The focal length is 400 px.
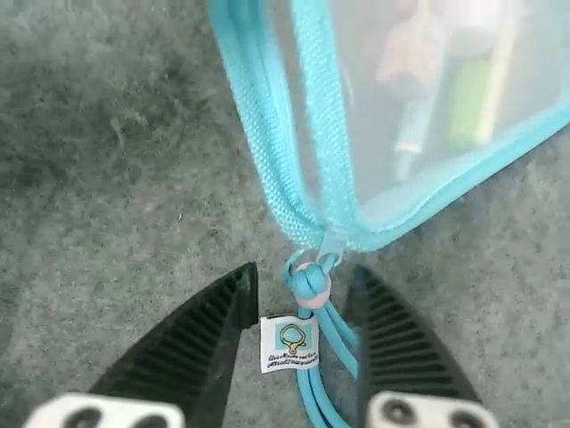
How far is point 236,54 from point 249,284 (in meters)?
0.071

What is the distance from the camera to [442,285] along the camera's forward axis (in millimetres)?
216

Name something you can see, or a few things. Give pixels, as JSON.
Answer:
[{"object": "zip pull cord", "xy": [313, 396]}]

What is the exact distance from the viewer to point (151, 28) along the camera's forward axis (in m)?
0.186

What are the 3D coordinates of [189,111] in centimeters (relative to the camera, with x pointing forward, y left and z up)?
(18.9, 4.9, 4.8)

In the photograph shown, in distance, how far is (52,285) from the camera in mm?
179

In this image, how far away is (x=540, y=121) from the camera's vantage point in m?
0.224

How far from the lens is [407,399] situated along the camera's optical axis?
0.254ft

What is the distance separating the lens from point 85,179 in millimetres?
181

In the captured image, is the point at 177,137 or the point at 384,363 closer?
the point at 384,363

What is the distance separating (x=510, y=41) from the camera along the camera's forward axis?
22.5 cm

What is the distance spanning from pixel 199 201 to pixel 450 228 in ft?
0.435

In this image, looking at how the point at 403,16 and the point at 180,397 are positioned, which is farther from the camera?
the point at 403,16

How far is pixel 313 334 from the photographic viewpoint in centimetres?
20.0

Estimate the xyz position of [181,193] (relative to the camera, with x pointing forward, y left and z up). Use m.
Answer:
(0.189, 0.053, 0.010)

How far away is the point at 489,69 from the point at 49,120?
0.224 metres

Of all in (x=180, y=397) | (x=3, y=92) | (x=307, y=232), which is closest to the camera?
(x=180, y=397)

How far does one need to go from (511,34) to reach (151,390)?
9.80 inches
